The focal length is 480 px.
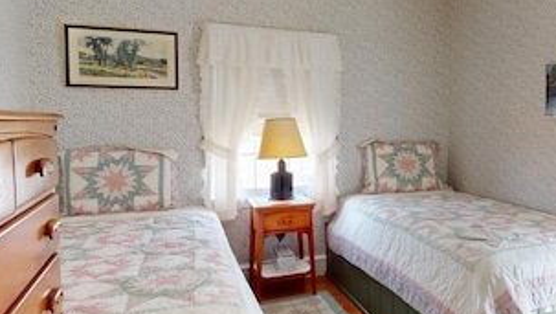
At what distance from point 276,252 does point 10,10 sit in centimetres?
232

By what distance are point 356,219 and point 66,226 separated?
171 centimetres

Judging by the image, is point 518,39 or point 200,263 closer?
point 200,263

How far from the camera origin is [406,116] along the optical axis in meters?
4.03

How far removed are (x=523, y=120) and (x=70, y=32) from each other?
10.3 feet

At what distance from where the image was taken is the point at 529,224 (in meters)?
2.47

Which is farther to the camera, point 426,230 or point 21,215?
point 426,230

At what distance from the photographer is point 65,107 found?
12.0 ft

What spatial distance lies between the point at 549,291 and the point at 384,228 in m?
1.11

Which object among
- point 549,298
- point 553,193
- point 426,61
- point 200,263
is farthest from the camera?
point 426,61

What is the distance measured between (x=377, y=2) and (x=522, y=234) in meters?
2.40

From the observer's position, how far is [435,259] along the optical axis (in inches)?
87.6

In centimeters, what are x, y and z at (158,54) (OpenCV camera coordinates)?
(-79, -74, 369)

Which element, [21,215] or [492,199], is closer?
[21,215]

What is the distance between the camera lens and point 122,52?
3.66 m

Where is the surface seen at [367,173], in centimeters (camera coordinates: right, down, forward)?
(76, 14, 388)

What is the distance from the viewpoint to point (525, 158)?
306 cm

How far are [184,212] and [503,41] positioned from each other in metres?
2.56

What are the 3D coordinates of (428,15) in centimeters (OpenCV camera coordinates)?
(133, -125, 402)

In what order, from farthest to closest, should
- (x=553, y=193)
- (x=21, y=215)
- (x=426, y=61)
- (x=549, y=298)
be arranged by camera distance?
(x=426, y=61) → (x=553, y=193) → (x=549, y=298) → (x=21, y=215)

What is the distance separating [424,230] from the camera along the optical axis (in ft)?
8.27

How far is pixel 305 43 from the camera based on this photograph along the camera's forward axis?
3764 millimetres

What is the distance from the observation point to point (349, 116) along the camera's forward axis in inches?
155
